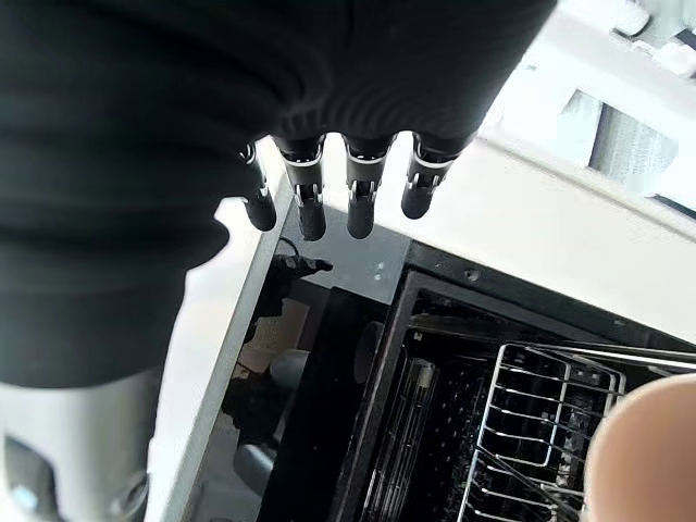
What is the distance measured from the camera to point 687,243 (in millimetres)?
307

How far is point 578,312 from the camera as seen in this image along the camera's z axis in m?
0.279

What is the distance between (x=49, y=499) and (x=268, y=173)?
17.1 centimetres

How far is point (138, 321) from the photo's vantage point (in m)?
0.060

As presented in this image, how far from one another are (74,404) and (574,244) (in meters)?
0.333

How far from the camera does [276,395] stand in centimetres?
22.2

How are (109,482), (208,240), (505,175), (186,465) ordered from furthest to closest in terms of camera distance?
(505,175) > (186,465) > (109,482) > (208,240)

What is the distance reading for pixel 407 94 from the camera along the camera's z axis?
2.68 inches

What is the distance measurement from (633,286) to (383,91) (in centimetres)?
33.9

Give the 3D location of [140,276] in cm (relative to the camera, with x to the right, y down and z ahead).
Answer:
(-3.1, 0.0, 5.5)

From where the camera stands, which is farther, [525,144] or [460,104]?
[525,144]

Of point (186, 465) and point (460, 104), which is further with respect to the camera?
point (186, 465)

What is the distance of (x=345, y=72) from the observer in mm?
60

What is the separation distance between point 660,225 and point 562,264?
0.372 feet

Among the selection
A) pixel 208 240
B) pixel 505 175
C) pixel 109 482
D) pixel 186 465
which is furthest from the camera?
pixel 505 175

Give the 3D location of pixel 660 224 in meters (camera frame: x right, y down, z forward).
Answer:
(0.293, -0.050, 0.300)

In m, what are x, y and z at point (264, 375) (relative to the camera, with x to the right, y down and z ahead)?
(-0.043, 0.062, 0.220)

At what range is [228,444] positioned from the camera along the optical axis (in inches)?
8.37

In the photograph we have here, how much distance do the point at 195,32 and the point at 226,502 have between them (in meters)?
0.245

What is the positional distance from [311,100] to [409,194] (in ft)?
0.328

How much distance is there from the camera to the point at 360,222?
0.598 feet

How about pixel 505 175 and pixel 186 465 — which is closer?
pixel 186 465

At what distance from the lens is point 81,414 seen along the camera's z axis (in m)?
0.069
